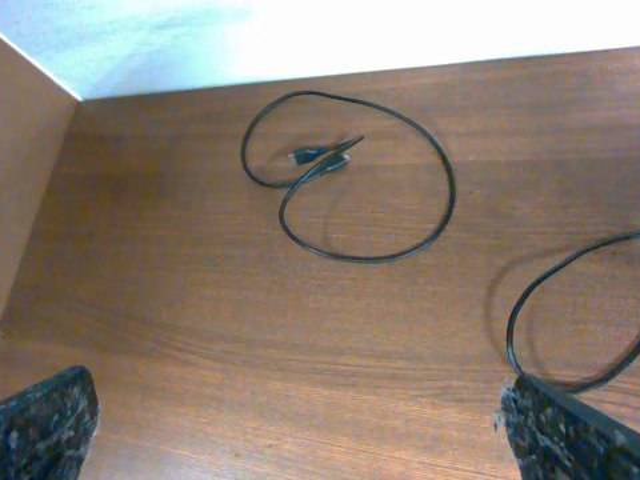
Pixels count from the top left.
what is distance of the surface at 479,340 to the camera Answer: About 45.1 centimetres
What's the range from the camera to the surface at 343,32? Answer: About 55.5 centimetres
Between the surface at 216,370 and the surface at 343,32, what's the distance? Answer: About 45.3 centimetres
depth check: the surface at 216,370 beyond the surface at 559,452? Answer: Yes
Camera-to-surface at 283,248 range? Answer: About 55.2 centimetres
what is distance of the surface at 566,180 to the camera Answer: About 48.1 centimetres
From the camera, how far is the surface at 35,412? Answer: About 7.2 centimetres
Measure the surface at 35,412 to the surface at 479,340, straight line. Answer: About 44.1 centimetres
